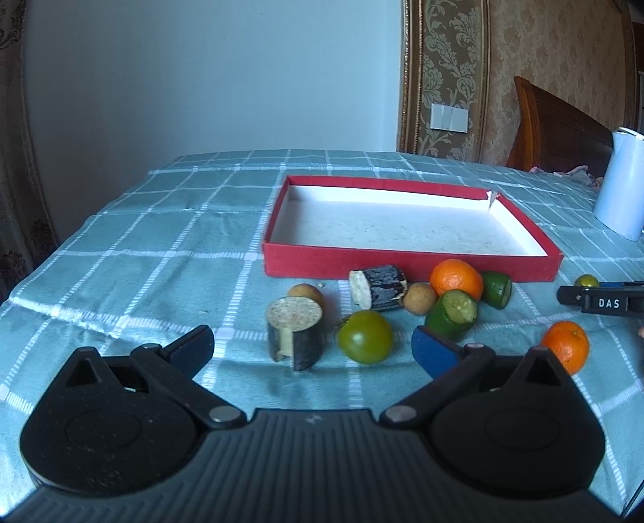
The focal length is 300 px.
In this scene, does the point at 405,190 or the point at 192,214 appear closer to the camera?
the point at 192,214

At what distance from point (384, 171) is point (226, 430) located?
0.559 meters

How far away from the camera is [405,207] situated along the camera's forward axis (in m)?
0.389

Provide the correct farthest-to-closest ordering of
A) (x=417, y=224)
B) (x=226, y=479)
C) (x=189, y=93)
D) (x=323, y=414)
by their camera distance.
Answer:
1. (x=189, y=93)
2. (x=417, y=224)
3. (x=323, y=414)
4. (x=226, y=479)

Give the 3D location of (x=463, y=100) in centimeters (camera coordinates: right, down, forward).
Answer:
(52.5, -54.1, 85.7)

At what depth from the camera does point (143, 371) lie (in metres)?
0.074

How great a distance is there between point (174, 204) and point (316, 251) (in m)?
0.273

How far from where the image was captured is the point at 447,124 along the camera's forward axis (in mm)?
885

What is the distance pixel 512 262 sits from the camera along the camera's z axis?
23.5 cm

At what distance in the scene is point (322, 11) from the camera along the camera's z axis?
0.677 m

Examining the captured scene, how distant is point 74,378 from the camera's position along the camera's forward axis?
6.4cm

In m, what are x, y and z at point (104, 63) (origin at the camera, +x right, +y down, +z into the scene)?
(-0.616, -0.564, 0.584)

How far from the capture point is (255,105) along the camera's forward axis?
0.794m

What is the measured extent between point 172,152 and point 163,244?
2.070 feet

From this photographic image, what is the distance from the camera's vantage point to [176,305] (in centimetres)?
22.2

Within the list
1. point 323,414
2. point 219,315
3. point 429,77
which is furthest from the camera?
point 429,77

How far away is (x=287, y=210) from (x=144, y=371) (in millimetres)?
310

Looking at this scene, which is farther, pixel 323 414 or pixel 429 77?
pixel 429 77

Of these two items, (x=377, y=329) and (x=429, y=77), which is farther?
(x=429, y=77)

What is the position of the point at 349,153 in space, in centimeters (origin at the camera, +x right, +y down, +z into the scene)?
(8.3, -23.3, 66.5)

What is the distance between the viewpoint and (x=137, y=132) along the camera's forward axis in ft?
2.400

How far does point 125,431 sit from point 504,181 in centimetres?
73.2

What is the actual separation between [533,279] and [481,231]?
0.110 meters
